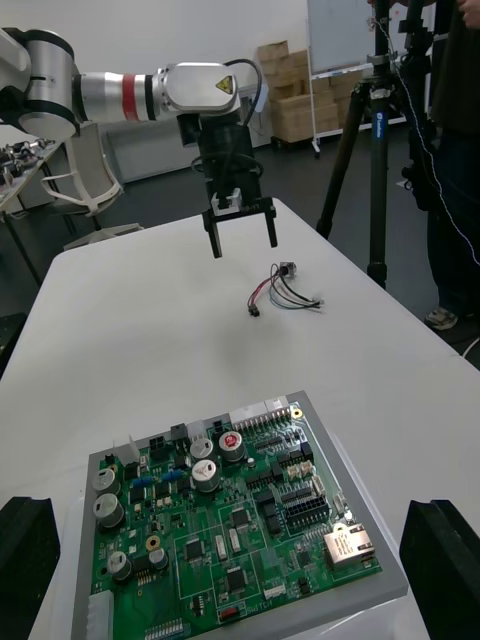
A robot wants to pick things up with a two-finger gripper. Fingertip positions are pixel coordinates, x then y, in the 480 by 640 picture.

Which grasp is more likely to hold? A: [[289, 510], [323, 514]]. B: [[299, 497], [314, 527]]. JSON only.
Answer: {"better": "B", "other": "too_narrow"}

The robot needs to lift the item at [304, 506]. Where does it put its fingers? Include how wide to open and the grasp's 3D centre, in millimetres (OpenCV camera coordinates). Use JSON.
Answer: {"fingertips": [[254, 539], [355, 484]], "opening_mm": 75, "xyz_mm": [47, 123, 253]}

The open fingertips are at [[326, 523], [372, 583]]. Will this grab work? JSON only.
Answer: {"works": true}

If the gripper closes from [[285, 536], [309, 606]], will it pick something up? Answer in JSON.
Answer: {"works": false, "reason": "misses"}

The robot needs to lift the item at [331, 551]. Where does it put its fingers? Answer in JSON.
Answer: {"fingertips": [[333, 519], [364, 587]]}

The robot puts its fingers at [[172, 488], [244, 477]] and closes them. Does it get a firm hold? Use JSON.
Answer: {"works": true}

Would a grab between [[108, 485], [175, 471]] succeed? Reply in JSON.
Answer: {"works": false, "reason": "misses"}

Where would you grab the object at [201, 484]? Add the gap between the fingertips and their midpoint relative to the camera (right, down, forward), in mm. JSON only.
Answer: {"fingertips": [[179, 487], [237, 472]], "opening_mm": 43, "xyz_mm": [-19, 115, 283]}

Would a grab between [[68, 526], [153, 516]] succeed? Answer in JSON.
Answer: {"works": true}

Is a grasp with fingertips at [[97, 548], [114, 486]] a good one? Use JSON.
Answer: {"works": false, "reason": "blocked"}

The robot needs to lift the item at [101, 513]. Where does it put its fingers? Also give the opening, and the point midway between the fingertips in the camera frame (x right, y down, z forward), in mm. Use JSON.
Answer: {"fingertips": [[87, 521], [135, 501]], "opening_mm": 35, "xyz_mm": [-87, 135, 277]}

